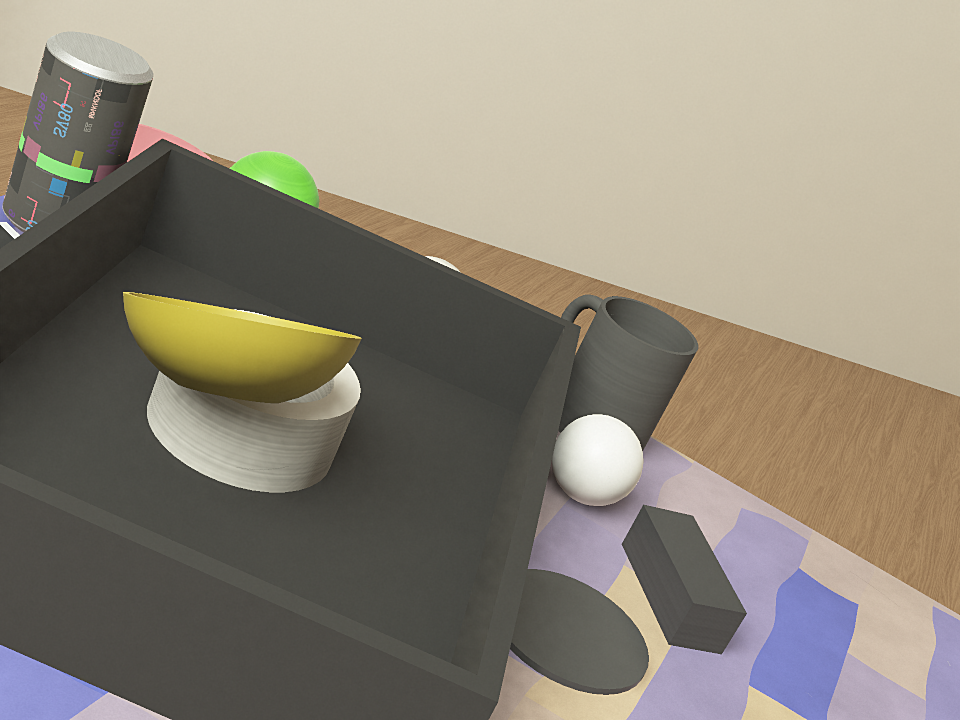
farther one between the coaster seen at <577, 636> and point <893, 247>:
point <893, 247>
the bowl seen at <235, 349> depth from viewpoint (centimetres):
62.9
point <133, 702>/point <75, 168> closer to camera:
point <133, 702>
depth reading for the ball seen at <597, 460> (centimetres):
82.6
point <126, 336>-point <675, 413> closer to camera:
point <126, 336>
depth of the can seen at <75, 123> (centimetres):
83.4
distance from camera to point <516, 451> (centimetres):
83.4
